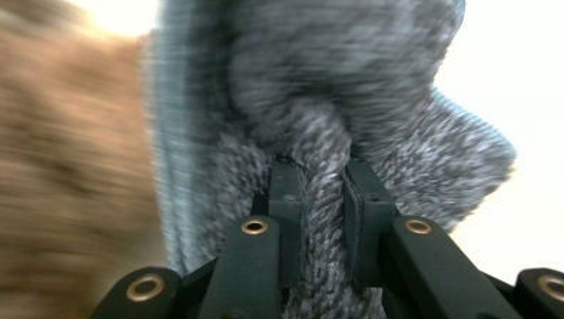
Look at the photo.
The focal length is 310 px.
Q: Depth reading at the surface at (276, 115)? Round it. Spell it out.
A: nine centimetres
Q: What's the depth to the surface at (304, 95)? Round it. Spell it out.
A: nine centimetres
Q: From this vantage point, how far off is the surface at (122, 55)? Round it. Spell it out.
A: fifteen centimetres
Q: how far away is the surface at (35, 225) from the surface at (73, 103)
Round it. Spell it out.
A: six centimetres
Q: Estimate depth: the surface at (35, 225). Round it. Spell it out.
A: thirteen centimetres
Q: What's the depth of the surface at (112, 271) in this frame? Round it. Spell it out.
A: thirteen centimetres
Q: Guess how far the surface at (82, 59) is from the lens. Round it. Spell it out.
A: fifteen centimetres
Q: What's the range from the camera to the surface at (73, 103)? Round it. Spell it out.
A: fourteen centimetres
